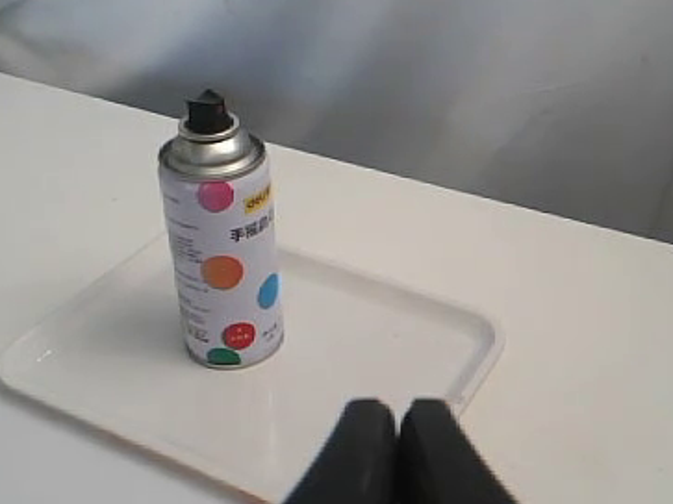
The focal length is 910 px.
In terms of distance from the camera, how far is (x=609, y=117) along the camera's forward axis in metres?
0.83

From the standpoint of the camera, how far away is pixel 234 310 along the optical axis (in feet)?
1.70

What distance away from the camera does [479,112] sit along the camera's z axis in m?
0.88

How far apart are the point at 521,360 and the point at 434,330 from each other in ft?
0.19

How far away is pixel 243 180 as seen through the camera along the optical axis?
18.51 inches

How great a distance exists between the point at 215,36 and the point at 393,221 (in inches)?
14.66

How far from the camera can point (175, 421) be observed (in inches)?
20.19

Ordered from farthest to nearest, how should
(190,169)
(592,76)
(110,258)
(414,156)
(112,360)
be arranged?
(414,156), (592,76), (110,258), (112,360), (190,169)

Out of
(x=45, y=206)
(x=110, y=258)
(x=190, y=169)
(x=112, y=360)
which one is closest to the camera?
(x=190, y=169)

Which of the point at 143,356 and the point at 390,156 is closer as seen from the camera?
the point at 143,356

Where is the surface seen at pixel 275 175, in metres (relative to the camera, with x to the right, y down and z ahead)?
(-0.050, -0.063, 0.747)

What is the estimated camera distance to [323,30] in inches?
35.90

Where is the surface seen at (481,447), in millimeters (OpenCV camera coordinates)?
(79, 107, 497)

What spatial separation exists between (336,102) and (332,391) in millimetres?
477

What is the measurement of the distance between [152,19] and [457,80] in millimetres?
333

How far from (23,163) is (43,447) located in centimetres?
32.8

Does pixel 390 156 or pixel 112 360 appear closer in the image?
pixel 112 360

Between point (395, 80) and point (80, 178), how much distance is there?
32.9cm

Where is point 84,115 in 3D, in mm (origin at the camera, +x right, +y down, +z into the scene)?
(-224, -122, 834)

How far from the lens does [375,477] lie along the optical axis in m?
0.09

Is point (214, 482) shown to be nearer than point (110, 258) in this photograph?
Yes

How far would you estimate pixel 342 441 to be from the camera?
0.10 metres

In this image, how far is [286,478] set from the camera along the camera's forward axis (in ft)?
1.56
